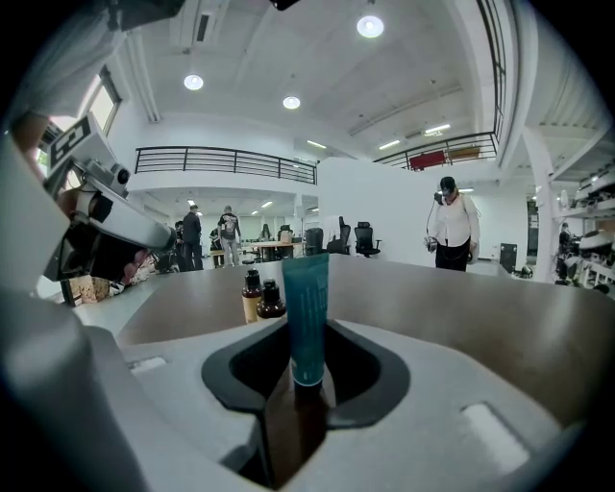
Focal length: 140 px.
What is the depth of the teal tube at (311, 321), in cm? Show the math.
Actual span ≈ 2.6 cm
Endpoints: (287, 321), (325, 322)
Apparent span = √((325 − 287)² + (322 − 321)²) = 38 px
Depth = focal length × actual span / apparent span = 140 × 2.6 / 38 = 9.6 cm
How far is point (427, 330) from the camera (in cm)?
15.1
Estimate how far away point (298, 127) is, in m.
4.904
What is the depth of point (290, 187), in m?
4.829
